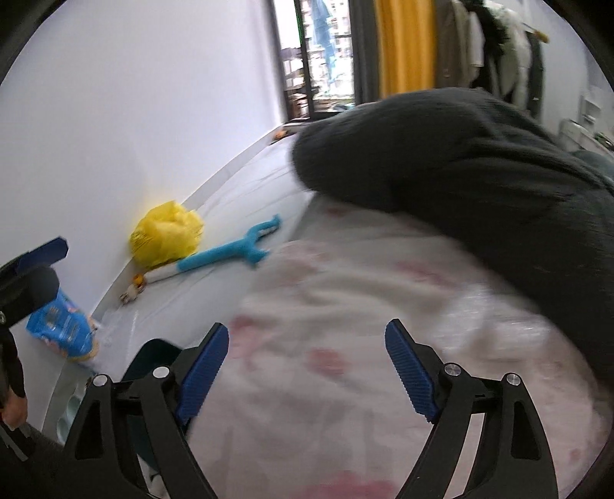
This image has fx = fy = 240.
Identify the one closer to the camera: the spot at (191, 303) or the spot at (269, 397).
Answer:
The spot at (269, 397).
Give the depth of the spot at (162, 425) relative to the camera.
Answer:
4.3 cm.
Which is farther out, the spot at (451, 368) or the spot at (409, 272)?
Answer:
The spot at (409, 272).
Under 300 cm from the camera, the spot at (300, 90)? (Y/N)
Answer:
Y.
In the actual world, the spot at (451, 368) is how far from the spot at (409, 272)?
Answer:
13.7 cm.
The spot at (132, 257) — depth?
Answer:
83.0 cm.
